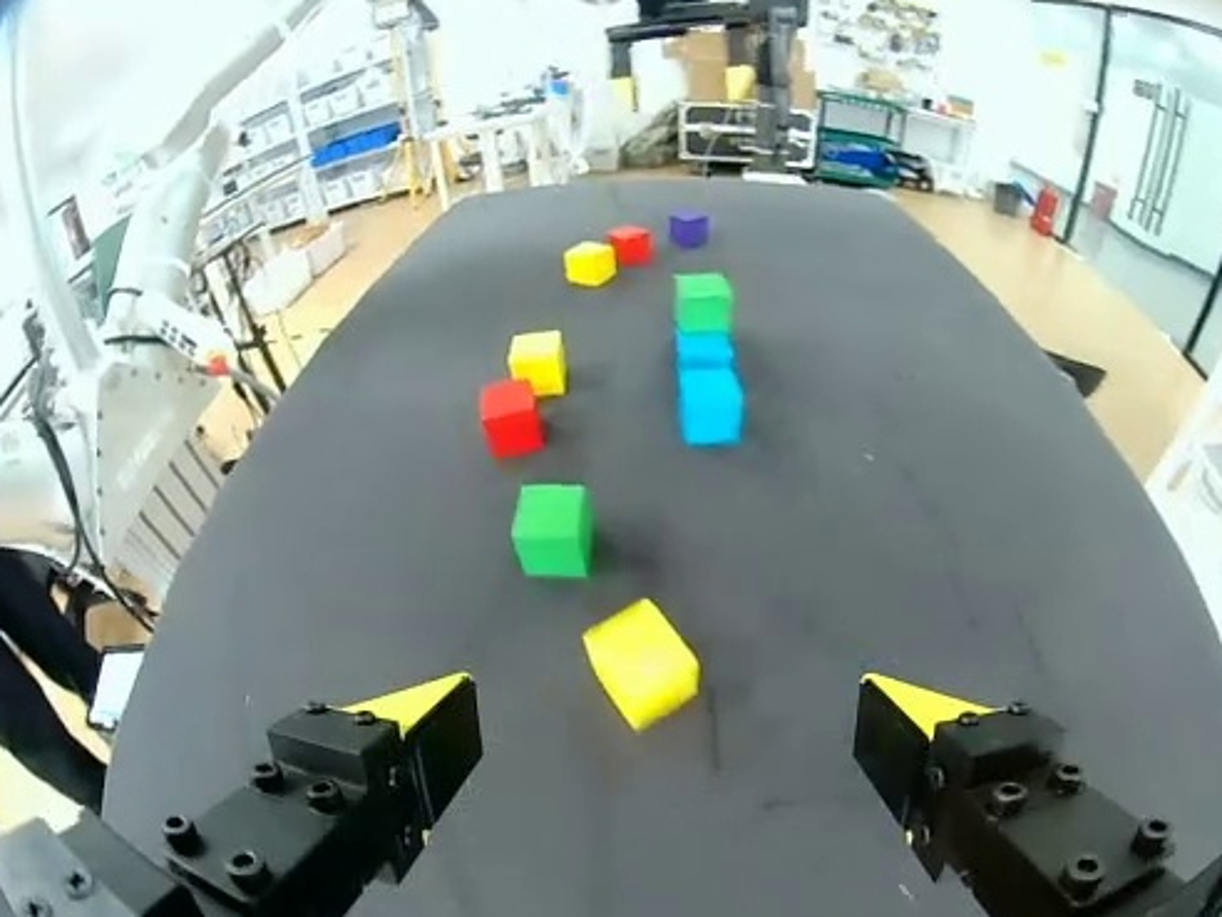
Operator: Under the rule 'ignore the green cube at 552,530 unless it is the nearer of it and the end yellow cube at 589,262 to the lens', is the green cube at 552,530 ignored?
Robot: no
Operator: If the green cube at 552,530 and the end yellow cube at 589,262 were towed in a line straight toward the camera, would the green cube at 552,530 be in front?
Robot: yes
